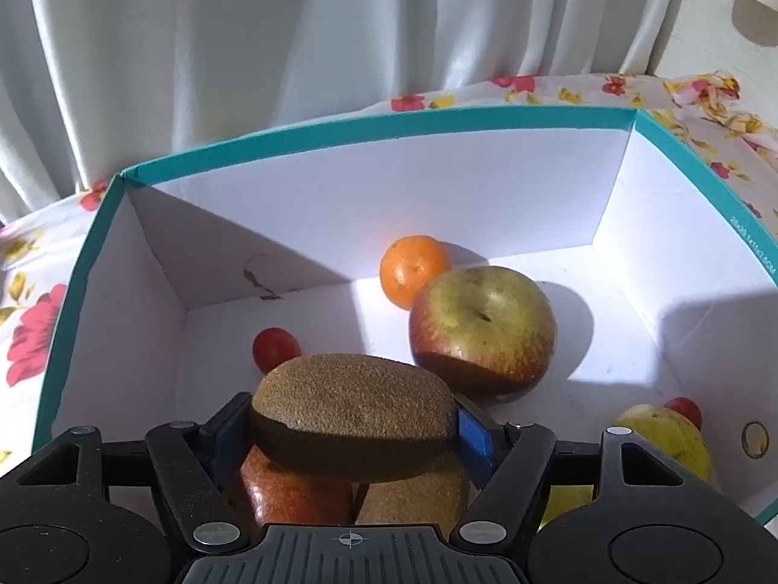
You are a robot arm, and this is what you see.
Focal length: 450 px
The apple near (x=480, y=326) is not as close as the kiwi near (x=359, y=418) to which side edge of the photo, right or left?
left
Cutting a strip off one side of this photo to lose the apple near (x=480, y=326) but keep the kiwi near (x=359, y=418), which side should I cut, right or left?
right
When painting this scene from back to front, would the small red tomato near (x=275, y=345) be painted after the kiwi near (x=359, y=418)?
no
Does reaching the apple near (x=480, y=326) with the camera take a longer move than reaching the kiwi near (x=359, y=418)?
yes
